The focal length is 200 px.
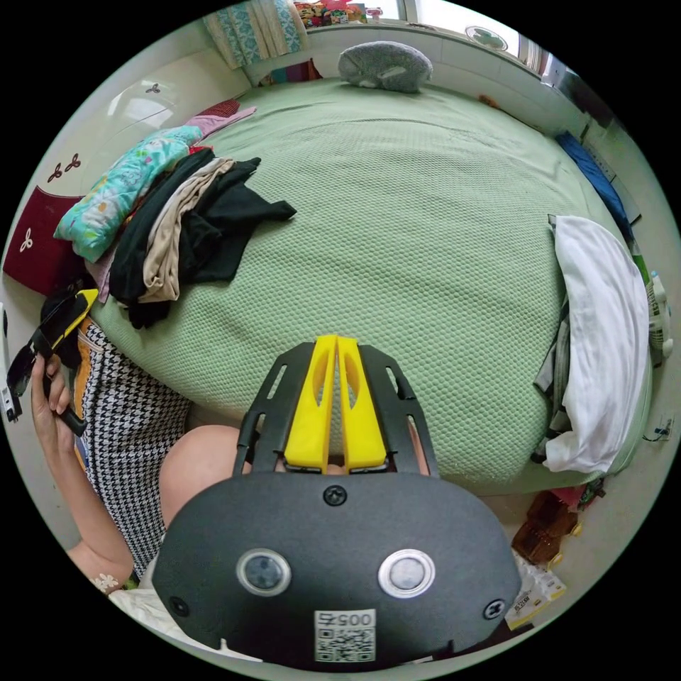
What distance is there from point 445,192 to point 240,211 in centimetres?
36.0

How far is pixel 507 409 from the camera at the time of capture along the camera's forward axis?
195mm

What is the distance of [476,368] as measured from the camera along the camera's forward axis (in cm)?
21.3

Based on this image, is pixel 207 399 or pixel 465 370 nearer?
pixel 465 370

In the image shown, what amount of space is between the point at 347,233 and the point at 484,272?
0.683ft

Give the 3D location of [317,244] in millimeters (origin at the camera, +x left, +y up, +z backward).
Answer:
(36, 148, -270)

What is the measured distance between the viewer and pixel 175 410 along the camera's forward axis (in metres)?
0.653

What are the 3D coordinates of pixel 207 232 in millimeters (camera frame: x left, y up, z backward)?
(235, 196, -266)

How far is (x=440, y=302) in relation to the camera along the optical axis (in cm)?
23.6

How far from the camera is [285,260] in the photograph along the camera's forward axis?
0.274 meters

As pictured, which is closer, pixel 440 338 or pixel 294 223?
pixel 440 338

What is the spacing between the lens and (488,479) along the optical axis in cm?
19.9

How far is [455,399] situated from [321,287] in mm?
225

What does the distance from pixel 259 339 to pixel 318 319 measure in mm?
90

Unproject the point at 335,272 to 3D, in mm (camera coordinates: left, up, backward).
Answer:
(9, 100, -262)

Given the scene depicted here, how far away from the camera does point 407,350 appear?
230 mm

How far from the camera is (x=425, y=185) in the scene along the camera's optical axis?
263 mm

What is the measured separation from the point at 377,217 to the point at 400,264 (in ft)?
0.294

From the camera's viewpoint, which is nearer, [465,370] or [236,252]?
[465,370]

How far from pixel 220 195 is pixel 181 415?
913 mm

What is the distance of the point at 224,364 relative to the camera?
0.902 ft
